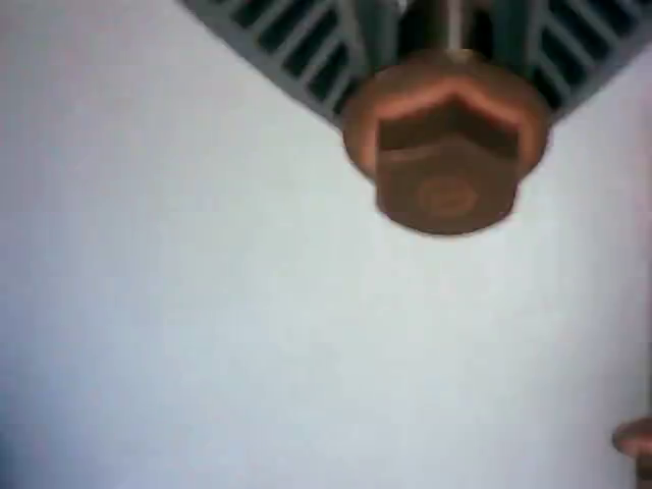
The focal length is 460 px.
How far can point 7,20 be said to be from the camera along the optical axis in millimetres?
169

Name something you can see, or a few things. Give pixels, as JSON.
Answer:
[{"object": "copper bolt", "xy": [442, 153]}]
